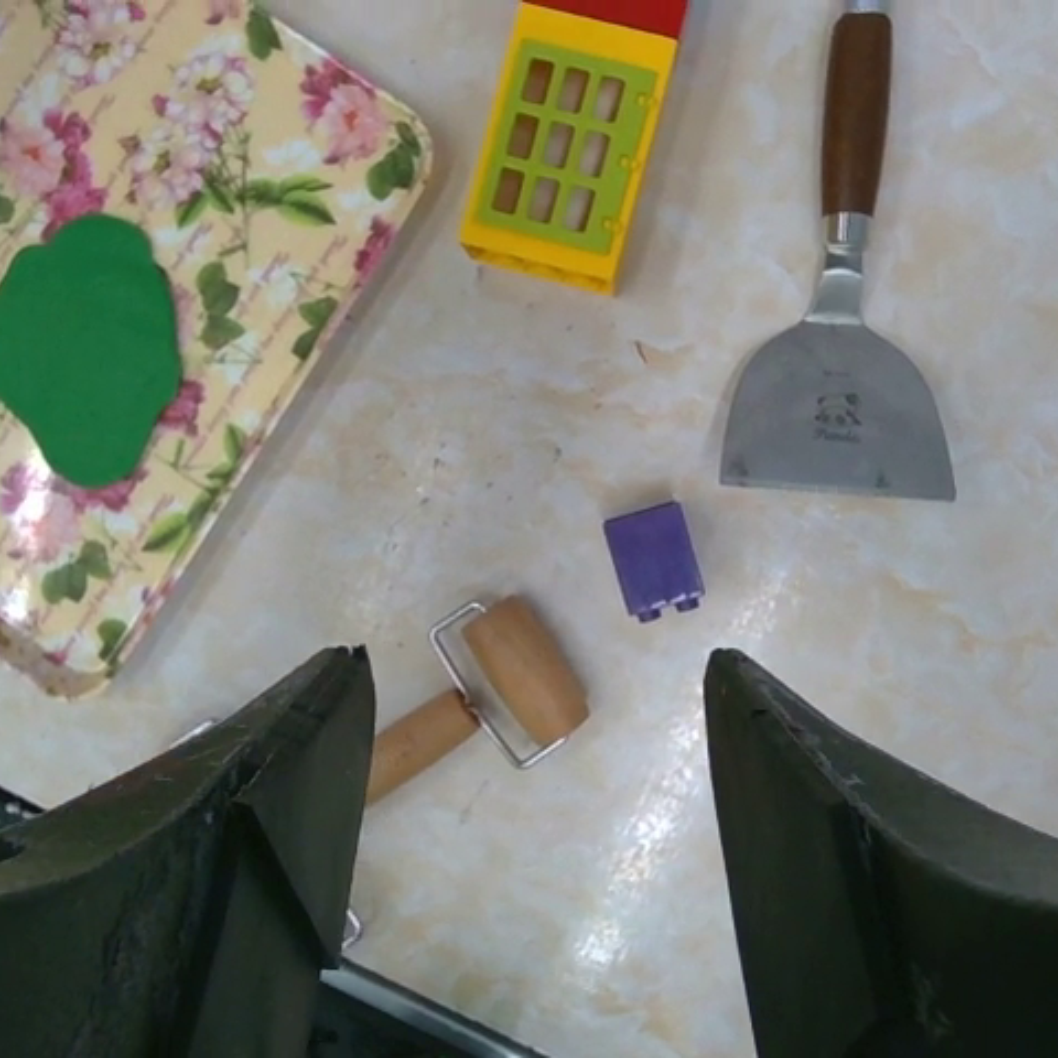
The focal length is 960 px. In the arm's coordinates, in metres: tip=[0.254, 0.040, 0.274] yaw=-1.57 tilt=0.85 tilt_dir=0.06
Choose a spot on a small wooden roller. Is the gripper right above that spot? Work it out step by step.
Small wooden roller: at (527, 673)
Going straight down, the gripper lands at: (578, 571)
Gap right in the picture ≈ -0.019 m
Gap up in the picture ≈ -0.040 m
Picture right, in the arm's axes = (cos(yaw), sin(yaw)) = (cos(-1.57), sin(-1.57)) = (0.001, -1.000)
Picture up, in the arm's axes = (-sin(yaw), cos(yaw)) = (1.000, 0.001)
Move = gap right × picture right + gap up × picture up = -0.019 × (0.001, -1.000) + (-0.040) × (1.000, 0.001) = (-0.040, 0.019) m
Target = tip + move = (0.254, 0.040) + (-0.040, 0.019) = (0.214, 0.059) m
Distance to move = √((-0.040)² + 0.019²) = 0.044 m
Lined up (within 0.02 m)? 0.044 ≥ 0.02, so no
